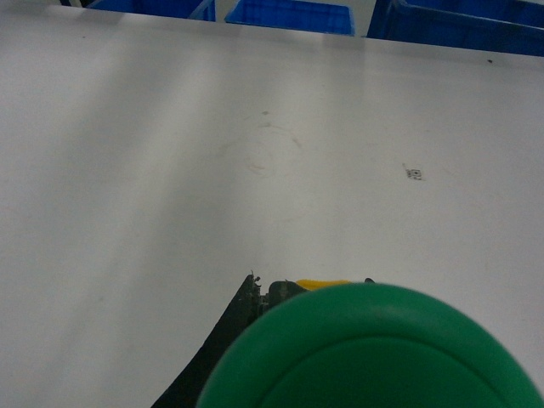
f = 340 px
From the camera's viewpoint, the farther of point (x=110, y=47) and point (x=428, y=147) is point (x=110, y=47).
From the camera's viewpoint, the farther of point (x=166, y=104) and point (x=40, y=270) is point (x=166, y=104).
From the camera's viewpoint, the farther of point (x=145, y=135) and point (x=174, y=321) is point (x=145, y=135).
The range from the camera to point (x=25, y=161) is 30.5 cm.
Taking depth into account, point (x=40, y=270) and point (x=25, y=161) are 12.1 cm apart.
